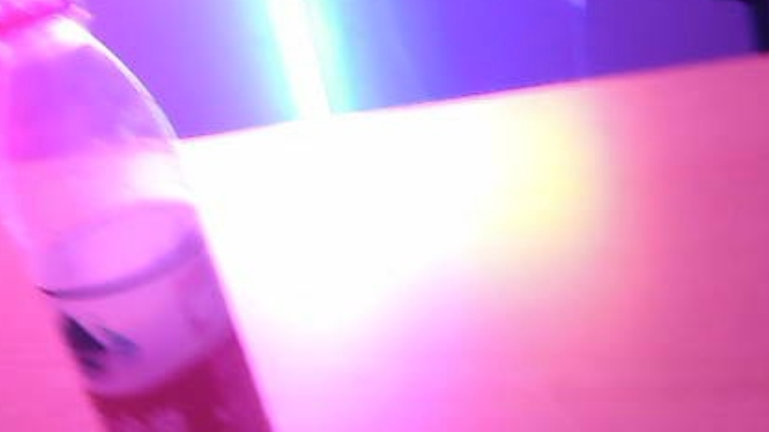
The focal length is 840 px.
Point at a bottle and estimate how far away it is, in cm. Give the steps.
Position in the image: (95, 199)
Endpoints: (42, 290), (202, 237)
Size in pixels = sqrt((202 - 42)^2 + (290 - 237)^2) = 169 px
Actual size ≈ 5.7 cm
Distance from the camera = focal length * actual size / size in pixels = 840 * 5.7 / 169 = 28.3 cm
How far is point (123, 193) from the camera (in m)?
0.276
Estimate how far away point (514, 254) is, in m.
0.476
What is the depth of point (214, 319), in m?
0.303
